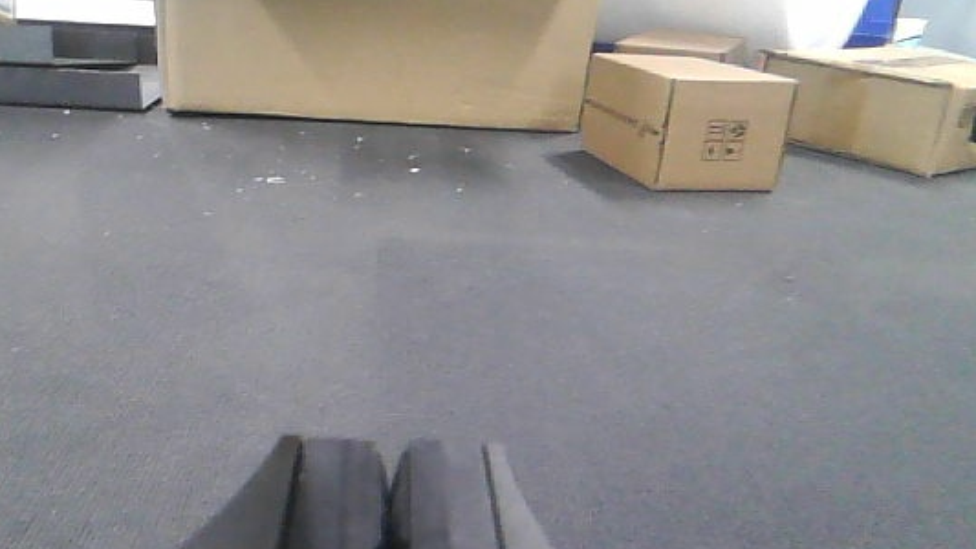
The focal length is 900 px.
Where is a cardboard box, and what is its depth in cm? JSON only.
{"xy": [678, 121], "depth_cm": 74.6}
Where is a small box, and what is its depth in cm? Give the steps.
Pixel: (671, 43)
Opposite edges: (623, 38), (745, 51)
Apparent size = √((745 − 623)² + (51 − 38)²) = 123 px
Real size ≈ 13.2 cm
Depth = focal length × real size / apparent size = 900 × 13.2 / 123 = 96.6 cm
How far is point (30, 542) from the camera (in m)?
0.31
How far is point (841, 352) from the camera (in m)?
0.49
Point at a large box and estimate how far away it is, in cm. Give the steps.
Pixel: (365, 15)
Opposite edges: (162, 20), (594, 20)
Apparent size = 594 − 162 = 432 px
Real size ≈ 44.1 cm
Depth = focal length × real size / apparent size = 900 × 44.1 / 432 = 91.9 cm
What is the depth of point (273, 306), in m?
0.51
